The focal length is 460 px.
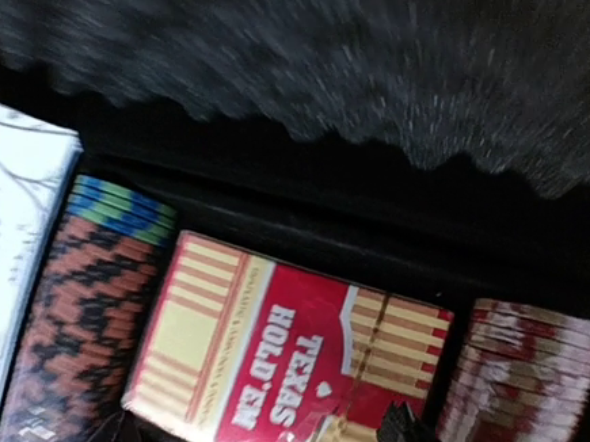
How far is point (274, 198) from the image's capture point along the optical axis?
0.133m

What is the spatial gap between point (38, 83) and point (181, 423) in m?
0.122

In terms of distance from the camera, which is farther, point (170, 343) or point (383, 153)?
point (170, 343)

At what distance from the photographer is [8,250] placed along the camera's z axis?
0.202 meters

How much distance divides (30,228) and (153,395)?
11.6cm

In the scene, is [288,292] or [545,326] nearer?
[545,326]

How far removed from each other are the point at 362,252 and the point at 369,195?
0.60 inches

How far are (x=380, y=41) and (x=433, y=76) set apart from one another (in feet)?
0.038

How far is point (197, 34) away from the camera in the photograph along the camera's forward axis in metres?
0.074

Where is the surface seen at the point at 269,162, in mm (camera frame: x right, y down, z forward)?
(-7, -17, 131)

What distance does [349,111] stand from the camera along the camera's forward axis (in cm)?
9.5

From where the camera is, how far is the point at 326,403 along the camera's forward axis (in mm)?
128

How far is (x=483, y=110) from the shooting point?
7.1 cm

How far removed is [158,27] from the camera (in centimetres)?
7.3

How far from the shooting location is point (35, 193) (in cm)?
20.5

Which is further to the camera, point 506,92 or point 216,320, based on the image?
point 216,320

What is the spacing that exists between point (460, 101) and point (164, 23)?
0.051 meters

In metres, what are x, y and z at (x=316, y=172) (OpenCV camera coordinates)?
(0.006, -0.013, 0.127)

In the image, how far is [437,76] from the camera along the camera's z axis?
0.211 feet

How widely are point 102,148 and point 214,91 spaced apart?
0.067m

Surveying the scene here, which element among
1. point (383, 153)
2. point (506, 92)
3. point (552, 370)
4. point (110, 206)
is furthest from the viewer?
point (110, 206)

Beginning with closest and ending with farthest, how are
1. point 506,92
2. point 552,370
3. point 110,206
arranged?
point 506,92
point 552,370
point 110,206

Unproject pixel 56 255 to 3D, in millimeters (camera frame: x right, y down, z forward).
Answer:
(-80, 12, 142)
